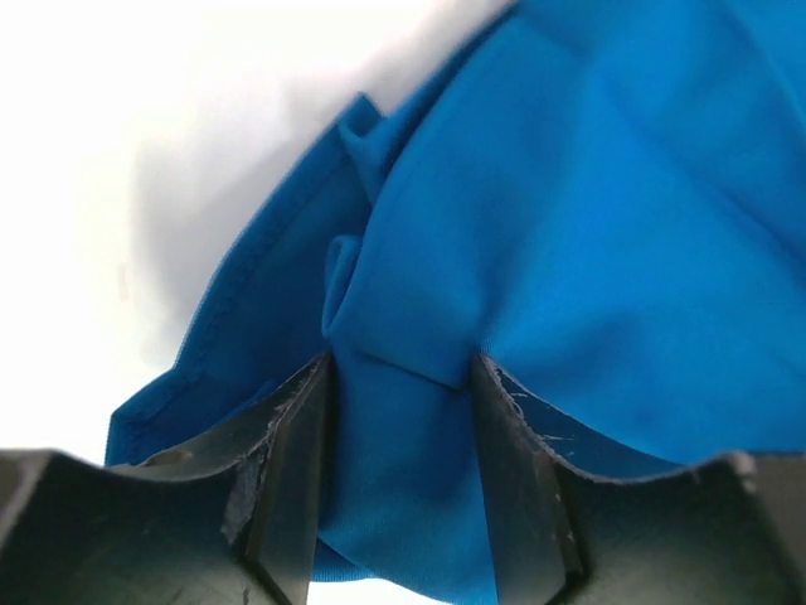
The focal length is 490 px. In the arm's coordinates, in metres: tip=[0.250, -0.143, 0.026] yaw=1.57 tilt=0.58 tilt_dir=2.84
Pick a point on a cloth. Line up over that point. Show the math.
Cloth: pixel (577, 211)
Spot straight below the gripper: (398, 360)
Gap right in the picture ≈ 0.057 m
Gap up in the picture ≈ 0.042 m
Picture right, in the arm's axes = (cos(yaw), sin(yaw)) = (cos(1.57), sin(1.57)) = (0.001, 1.000)
Picture up, in the arm's axes = (-sin(yaw), cos(yaw)) = (-1.000, 0.001)
Move = gap right × picture right + gap up × picture up = 0.057 × (0.001, 1.000) + 0.042 × (-1.000, 0.001) = (-0.042, 0.057) m
Target = tip + move = (0.250, -0.143) + (-0.042, 0.057) = (0.208, -0.086) m
Distance to move = √((-0.042)² + 0.057²) = 0.071 m
Lined up to begin with (within 0.02 m)? 0.071 ≥ 0.02, so no
